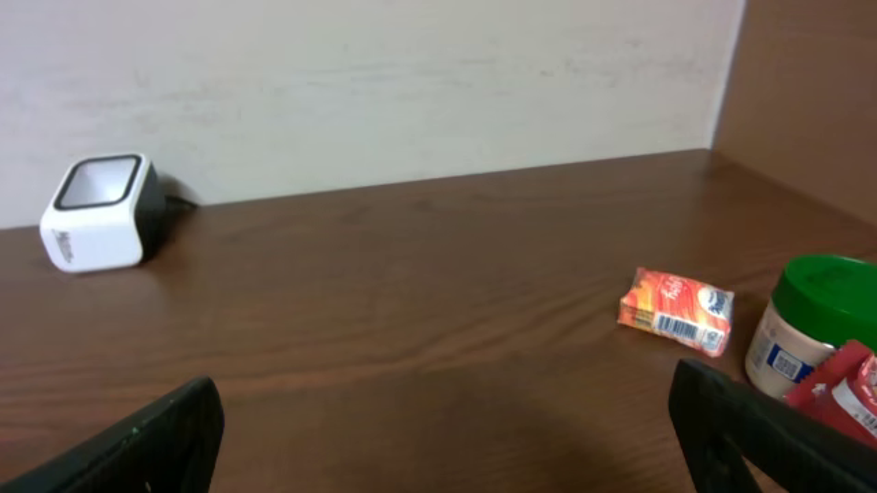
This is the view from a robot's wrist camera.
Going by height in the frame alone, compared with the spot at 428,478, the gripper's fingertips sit higher.
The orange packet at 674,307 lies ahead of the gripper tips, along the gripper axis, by 21.4 centimeters.
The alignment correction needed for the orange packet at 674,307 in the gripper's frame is 18.0 centimeters right and 11.1 centimeters down.
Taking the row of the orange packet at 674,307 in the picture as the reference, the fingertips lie below it.
